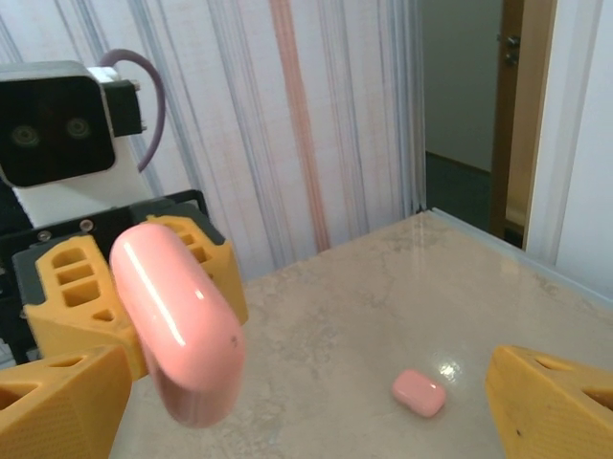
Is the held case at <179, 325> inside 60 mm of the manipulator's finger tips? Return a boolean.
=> true
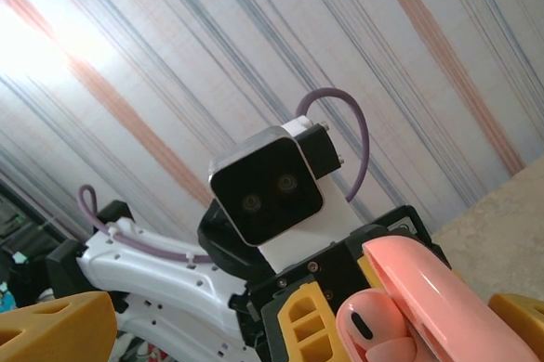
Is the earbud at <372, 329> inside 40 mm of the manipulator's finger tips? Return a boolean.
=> true
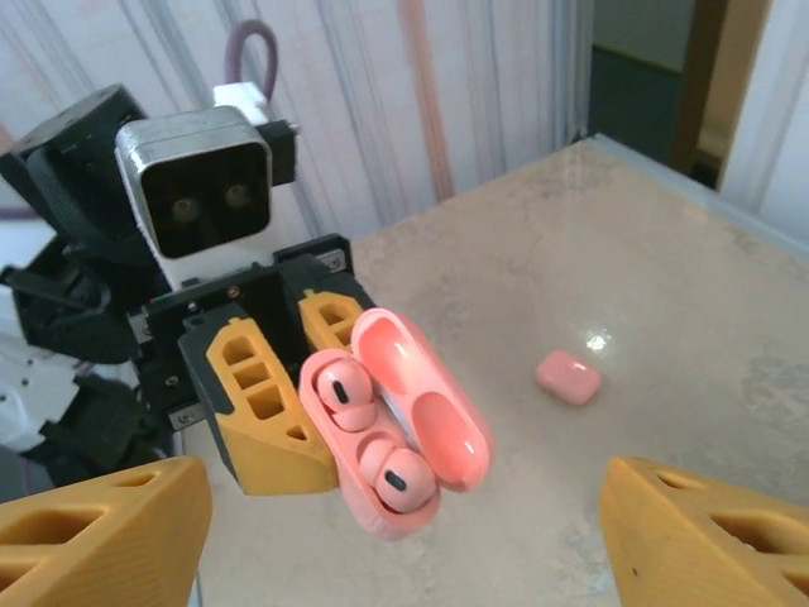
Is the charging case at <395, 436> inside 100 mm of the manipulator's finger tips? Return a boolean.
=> true
